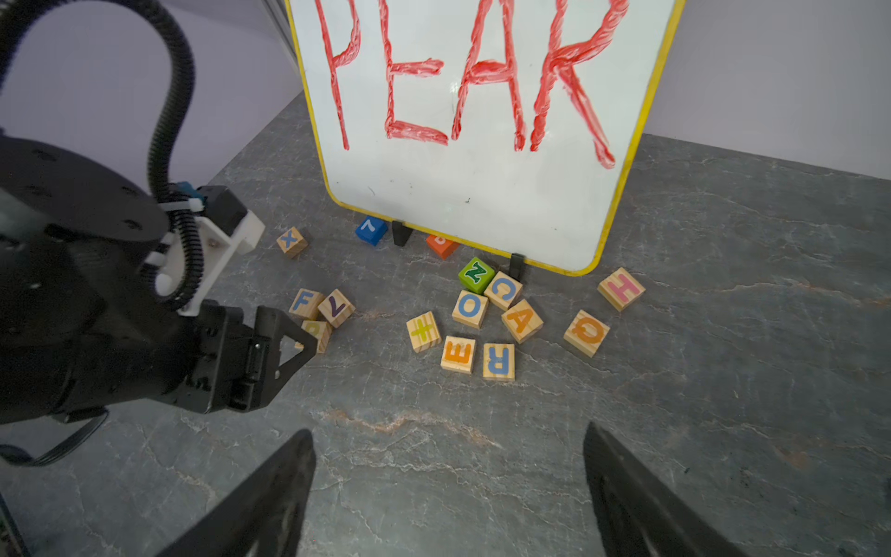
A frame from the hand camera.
Fingertips to the plus-sign block @ <425, 337>: how far? [inches]
9.0 inches

Fingertips to the whiteboard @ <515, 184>: how far? [inches]
9.8 inches

